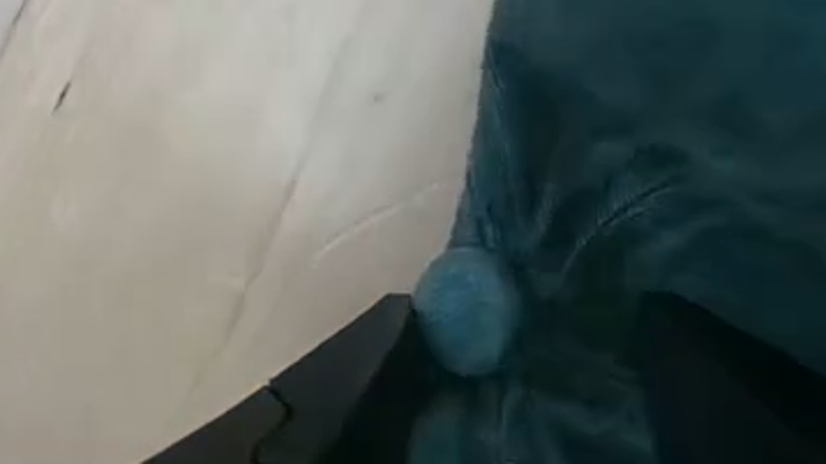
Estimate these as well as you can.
What width must the gripper clear to close on the top button at pixel (464, 305)? I'd estimate 0.5 inches.
In this picture, how far from the camera is the top button at pixel (464, 305)? It's about 3.9 inches away.
